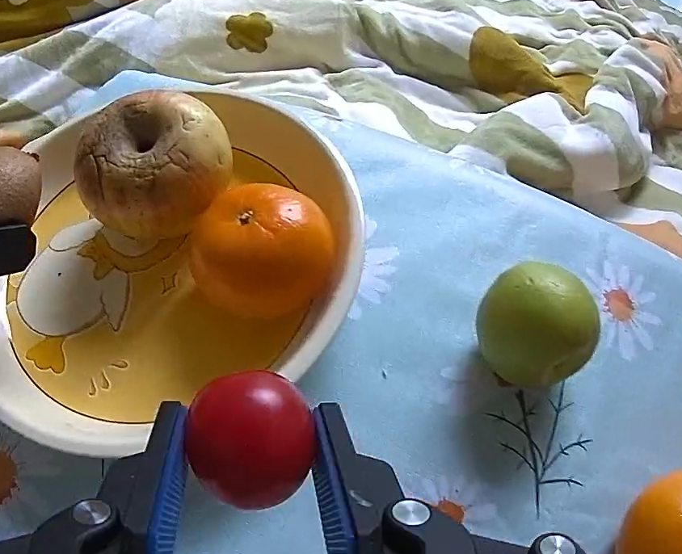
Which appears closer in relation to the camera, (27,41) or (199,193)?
(199,193)

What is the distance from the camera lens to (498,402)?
0.20m

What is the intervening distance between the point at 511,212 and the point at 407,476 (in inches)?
5.90

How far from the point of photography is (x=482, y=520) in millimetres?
178

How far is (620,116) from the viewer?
493 millimetres

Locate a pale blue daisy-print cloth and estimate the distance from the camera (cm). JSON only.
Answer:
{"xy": [406, 244], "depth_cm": 24.6}

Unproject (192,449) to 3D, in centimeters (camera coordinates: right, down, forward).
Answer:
(-3.4, 4.0, 10.7)

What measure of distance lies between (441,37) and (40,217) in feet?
1.78

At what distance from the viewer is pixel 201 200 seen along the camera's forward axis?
20.1 cm

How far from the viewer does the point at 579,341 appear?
17.6cm

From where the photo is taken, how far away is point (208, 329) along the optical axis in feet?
0.69

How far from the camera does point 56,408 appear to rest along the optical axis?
17.9cm

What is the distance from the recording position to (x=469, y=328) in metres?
0.22

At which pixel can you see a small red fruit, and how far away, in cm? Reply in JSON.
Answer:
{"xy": [250, 438], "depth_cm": 10.2}

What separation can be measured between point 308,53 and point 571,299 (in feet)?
1.78

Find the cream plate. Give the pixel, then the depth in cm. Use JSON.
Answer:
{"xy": [325, 178], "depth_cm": 22.9}

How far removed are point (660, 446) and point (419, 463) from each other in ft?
0.41

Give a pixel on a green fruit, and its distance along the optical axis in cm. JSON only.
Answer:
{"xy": [536, 323], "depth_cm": 17.6}

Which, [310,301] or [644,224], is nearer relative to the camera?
[310,301]

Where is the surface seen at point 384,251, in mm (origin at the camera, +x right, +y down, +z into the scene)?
(21, -12, 243)

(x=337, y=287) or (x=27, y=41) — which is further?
(x=27, y=41)
